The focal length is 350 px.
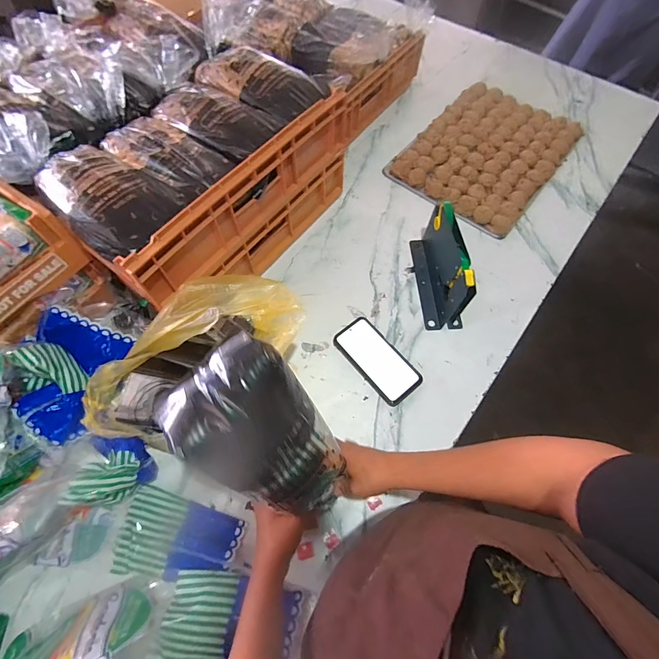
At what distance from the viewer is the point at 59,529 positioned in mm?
519

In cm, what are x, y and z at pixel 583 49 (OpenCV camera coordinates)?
(96.7, -106.4, 132.2)

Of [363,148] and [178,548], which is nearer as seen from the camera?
[178,548]

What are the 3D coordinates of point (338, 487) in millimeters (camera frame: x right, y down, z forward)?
(14, 231, 509)

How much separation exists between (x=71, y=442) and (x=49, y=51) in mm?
714

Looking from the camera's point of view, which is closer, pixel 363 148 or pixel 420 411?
pixel 420 411

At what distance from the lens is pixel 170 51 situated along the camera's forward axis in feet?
1.93

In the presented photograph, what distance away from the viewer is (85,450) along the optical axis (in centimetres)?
56.5

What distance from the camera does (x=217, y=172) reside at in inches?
21.02

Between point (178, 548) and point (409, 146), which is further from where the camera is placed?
point (409, 146)

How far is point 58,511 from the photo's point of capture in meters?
0.52

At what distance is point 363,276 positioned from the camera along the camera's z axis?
727 millimetres

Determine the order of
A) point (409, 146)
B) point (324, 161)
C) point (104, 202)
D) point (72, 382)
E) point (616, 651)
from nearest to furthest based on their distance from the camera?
point (616, 651)
point (104, 202)
point (72, 382)
point (324, 161)
point (409, 146)

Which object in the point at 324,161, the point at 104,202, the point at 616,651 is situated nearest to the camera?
the point at 616,651

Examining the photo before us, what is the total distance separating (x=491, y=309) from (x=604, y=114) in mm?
720

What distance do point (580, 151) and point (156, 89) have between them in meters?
0.98

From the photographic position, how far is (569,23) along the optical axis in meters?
1.38

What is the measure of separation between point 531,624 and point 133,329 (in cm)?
63.4

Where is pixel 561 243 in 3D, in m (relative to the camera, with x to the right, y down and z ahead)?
(0.534, -0.197, 0.798)

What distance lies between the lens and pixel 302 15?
3.103ft

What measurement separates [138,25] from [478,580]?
1.00 m

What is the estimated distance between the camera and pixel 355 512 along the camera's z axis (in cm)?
54.2

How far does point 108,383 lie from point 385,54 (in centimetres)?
91.8
